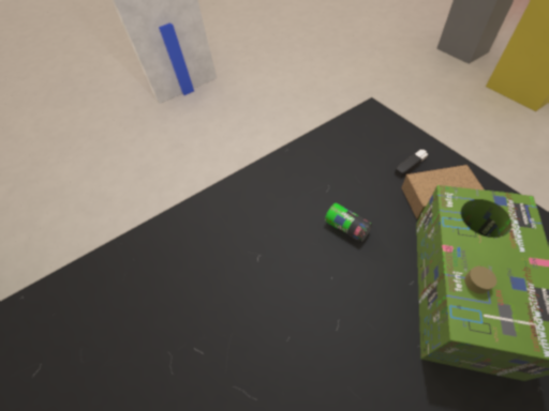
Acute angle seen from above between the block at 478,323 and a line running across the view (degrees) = 77
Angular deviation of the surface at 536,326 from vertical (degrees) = 90
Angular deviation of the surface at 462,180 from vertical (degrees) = 90
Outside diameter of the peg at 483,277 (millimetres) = 20
